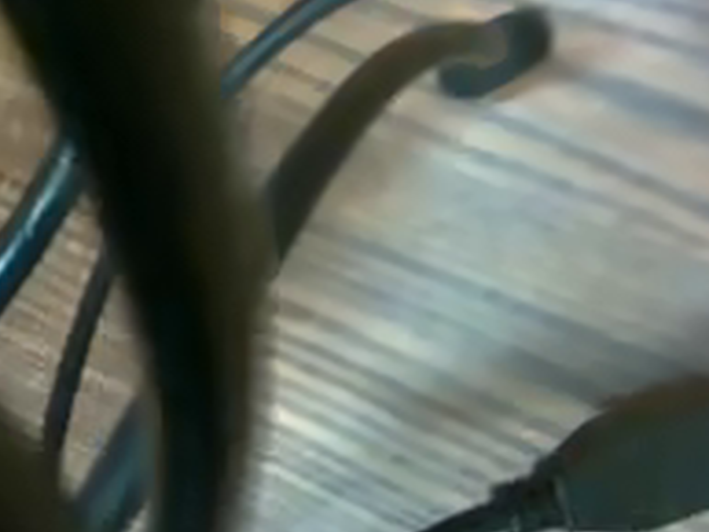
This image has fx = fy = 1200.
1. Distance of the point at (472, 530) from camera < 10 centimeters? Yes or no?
No
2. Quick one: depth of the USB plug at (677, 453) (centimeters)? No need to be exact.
19 centimeters
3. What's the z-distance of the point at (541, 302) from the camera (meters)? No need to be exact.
0.20 meters
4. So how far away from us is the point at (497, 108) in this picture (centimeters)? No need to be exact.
20 centimeters
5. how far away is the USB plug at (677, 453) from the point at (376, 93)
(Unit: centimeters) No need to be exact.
7 centimeters
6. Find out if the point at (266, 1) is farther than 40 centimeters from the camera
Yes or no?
No
